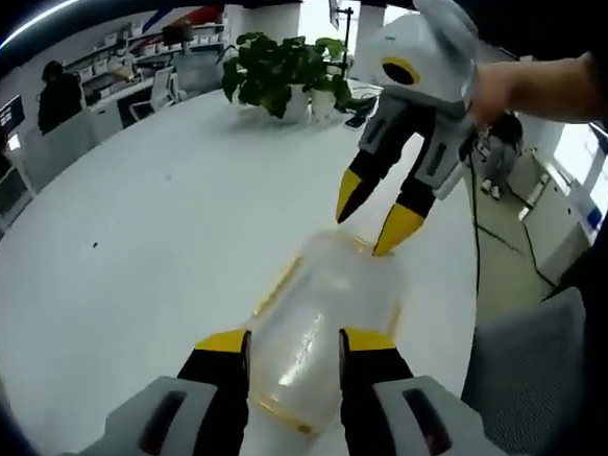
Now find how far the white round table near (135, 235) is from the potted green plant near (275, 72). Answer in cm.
47.8 cm
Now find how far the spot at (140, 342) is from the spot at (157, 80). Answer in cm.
282.9 cm
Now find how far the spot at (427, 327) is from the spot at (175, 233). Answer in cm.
38.9 cm
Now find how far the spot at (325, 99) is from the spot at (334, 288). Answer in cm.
52.0 cm
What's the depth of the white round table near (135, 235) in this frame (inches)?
11.7 in
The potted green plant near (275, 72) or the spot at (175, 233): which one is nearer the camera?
the spot at (175, 233)
